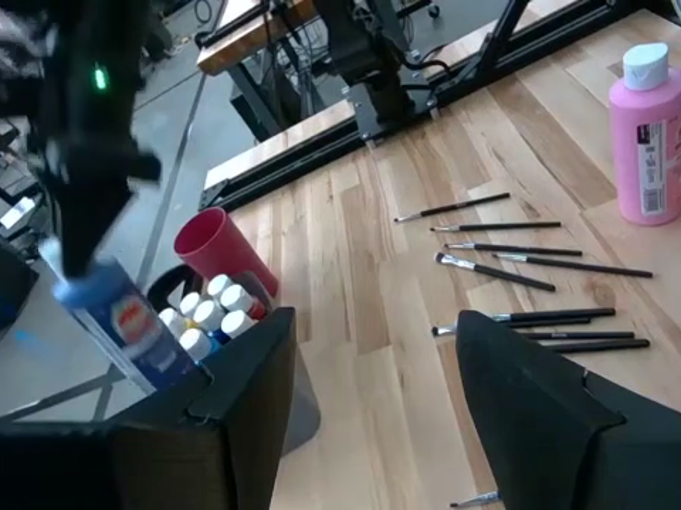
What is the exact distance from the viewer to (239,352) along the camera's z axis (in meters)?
0.08

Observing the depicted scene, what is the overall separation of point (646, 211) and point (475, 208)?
0.17m

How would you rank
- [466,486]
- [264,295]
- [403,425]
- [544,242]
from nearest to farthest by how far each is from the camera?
[466,486], [403,425], [544,242], [264,295]

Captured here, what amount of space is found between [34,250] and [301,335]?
3.88 m

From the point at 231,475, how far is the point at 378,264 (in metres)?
0.50

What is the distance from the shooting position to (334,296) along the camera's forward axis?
0.56 m

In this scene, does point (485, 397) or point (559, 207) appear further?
point (559, 207)

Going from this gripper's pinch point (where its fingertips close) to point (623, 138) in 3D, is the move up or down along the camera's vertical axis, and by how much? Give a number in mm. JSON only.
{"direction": "up", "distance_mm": 115}

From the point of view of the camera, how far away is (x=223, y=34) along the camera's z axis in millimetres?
1712

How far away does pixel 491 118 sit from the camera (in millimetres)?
638

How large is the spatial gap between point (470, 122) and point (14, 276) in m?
3.57

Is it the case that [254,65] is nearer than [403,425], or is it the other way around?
[403,425]

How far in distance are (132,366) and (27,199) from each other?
14.829 ft

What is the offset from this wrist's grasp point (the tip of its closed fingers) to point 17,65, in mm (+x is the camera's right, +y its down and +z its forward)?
(-201, -133, 160)

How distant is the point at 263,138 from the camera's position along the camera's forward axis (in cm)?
231.4

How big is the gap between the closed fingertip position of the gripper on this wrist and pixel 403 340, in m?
0.37

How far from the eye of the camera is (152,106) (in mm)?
4922

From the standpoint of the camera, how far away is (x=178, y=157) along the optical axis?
11.810ft

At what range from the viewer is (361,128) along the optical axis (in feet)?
2.42

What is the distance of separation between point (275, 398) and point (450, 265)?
17.29 inches

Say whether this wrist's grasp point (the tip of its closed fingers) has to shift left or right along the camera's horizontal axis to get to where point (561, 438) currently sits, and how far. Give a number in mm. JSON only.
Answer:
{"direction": "right", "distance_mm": 23}

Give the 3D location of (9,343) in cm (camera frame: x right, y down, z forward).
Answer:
(-211.9, 56.7, 288.5)

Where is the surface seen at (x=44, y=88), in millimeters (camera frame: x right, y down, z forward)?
(-183, -103, 281)

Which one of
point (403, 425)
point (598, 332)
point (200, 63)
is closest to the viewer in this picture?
point (598, 332)

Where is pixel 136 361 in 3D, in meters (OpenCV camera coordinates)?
(-0.158, 0.083, 0.352)

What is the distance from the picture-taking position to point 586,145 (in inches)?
20.61
